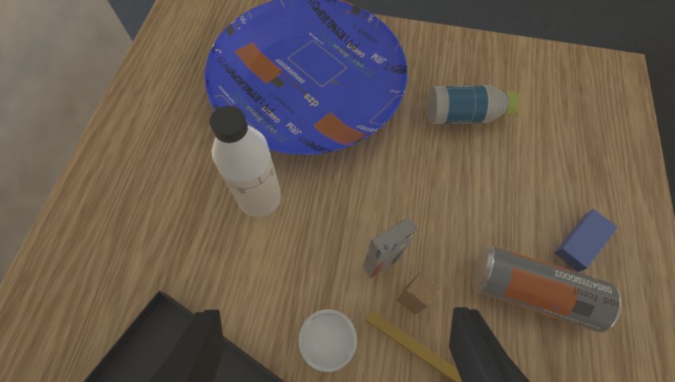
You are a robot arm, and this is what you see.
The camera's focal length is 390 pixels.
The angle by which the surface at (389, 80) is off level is 30°.
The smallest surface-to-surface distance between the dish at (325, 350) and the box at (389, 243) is 50 mm.
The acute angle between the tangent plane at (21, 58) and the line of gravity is 0°.
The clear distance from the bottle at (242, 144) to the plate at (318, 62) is 21 mm.
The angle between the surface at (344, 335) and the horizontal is 0°.
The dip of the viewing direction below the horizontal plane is 66°.
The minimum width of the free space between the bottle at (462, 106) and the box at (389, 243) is 174 mm.
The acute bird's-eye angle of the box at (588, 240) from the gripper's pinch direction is 44°.
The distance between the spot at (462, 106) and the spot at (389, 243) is 236 mm.
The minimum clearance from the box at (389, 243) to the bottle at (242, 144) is 126 mm.
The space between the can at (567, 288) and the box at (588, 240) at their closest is 14 mm.
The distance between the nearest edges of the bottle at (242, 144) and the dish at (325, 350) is 130 mm.
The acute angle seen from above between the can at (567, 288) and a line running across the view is 19°.
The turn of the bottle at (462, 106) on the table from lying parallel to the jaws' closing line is 2°.
